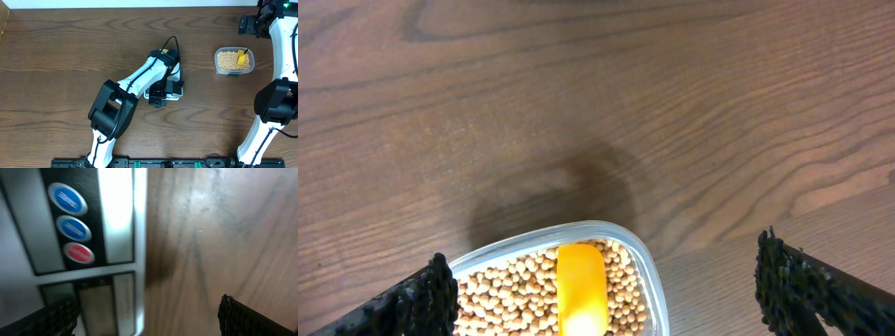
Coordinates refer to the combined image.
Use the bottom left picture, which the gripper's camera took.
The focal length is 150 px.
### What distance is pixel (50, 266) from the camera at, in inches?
approx. 3.2 inches

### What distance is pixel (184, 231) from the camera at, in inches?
approx. 4.4 inches

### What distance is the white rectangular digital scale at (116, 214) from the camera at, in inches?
approx. 3.2 inches

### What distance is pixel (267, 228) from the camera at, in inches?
approx. 5.0 inches

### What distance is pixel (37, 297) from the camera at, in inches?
approx. 3.4 inches

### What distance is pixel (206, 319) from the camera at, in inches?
approx. 6.5 inches

